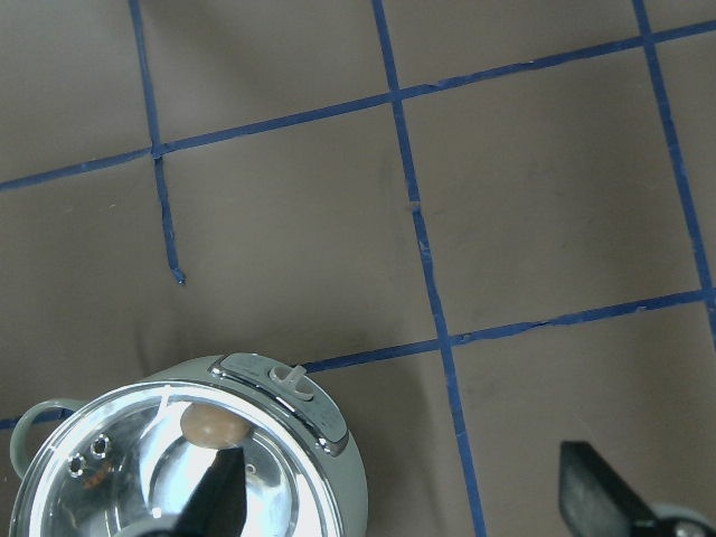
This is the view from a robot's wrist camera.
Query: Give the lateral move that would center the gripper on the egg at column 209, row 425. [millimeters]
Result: 136 mm left.
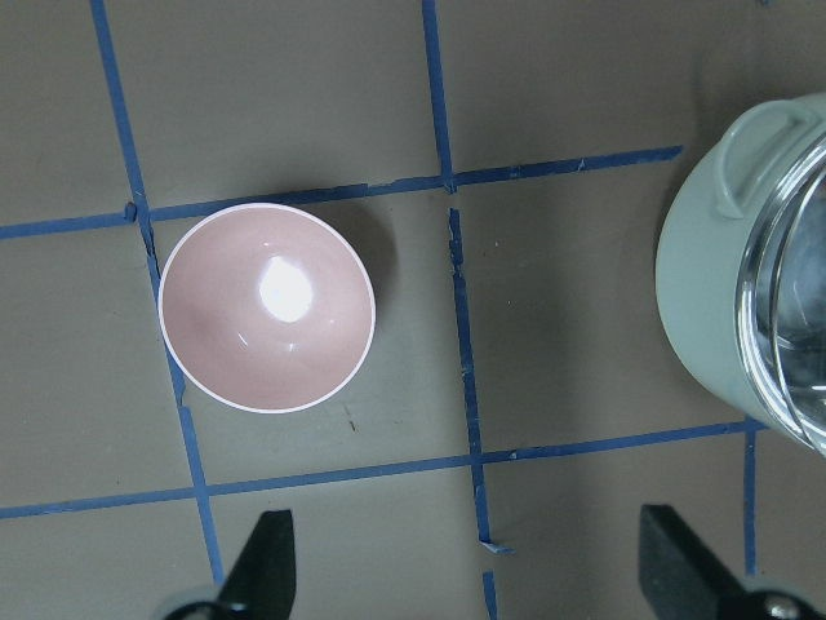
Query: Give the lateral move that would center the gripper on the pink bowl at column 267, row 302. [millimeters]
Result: 130 mm left.
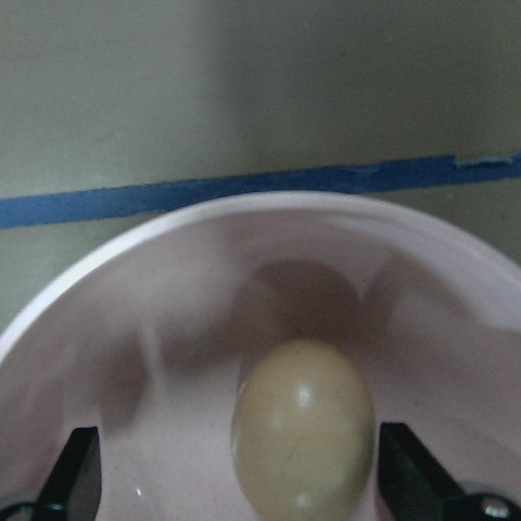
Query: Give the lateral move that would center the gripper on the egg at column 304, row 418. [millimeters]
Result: 18 mm right.
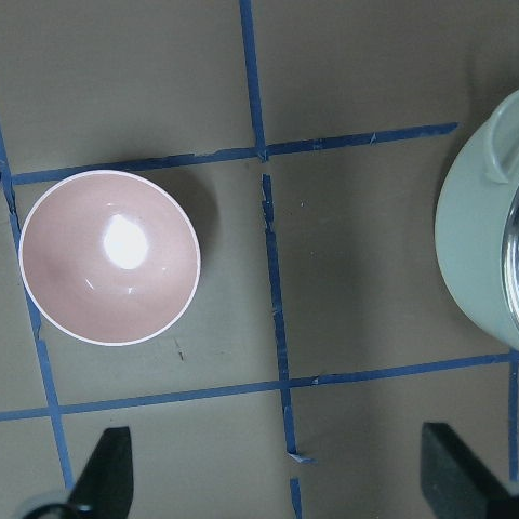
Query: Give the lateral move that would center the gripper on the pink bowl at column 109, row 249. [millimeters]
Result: 130 mm left.
